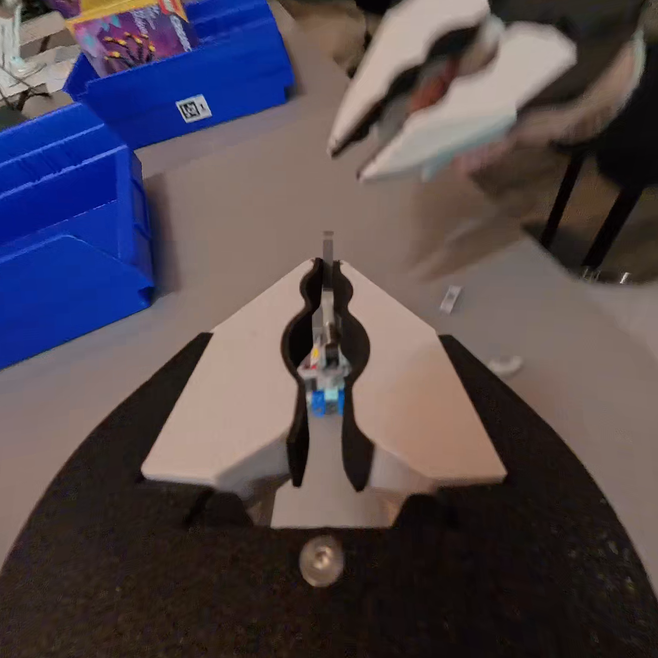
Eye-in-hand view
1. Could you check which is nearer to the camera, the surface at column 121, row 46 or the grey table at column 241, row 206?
grey table at column 241, row 206
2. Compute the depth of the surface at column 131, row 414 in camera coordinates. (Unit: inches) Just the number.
3.0
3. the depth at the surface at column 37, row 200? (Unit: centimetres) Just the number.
40.0
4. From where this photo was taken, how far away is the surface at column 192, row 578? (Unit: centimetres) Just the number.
5.0
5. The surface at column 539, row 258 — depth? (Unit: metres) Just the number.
0.278
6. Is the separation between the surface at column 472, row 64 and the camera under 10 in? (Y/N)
Y.
